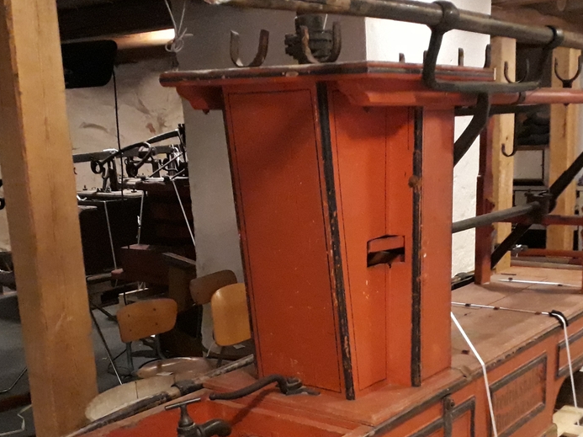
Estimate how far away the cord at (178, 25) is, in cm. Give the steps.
Endpoints: (167, 0), (167, 51)
True size ≈ 25.0 cm
Size in pixels = 51 - 0 = 51 px
Focal length ≈ 790 px
Distance from the camera = focal length · true size / size in pixels = 790 · 25.0 / 51 = 387.3 cm
